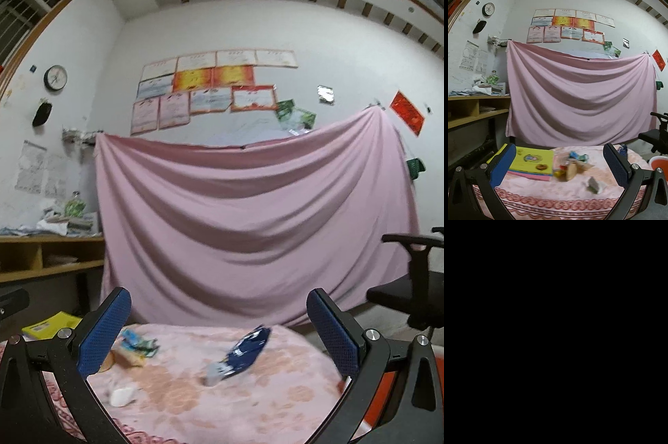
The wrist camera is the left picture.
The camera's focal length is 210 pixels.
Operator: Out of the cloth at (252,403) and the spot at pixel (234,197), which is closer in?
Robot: cloth at (252,403)
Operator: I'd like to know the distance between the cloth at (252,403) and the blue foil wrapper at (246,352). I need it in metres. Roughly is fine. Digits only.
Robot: 0.10
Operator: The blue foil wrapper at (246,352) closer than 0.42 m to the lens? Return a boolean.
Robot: True
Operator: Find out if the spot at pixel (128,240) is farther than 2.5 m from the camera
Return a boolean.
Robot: False
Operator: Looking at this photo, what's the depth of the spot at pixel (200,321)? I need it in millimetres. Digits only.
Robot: 949
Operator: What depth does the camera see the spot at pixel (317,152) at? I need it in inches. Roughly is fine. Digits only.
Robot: 40
